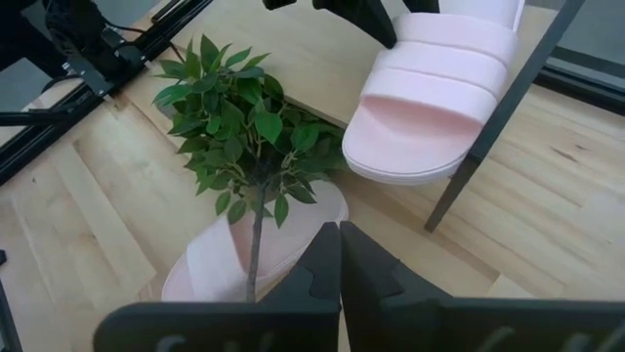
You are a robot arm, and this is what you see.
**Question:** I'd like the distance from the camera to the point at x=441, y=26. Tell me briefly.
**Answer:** 9.0 inches.

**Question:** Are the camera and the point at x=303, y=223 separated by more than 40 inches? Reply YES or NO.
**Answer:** NO

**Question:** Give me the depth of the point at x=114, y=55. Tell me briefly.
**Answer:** Its depth is about 24.8 inches.

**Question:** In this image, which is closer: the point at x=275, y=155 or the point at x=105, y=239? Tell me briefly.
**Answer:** The point at x=275, y=155 is nearer the lens.

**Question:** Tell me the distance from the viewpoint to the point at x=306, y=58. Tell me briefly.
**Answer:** It's about 13.5 inches away.

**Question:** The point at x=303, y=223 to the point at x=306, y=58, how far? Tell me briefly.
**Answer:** I get 7.4 inches.

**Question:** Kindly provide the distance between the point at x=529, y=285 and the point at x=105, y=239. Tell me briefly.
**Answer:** Approximately 21.9 inches.

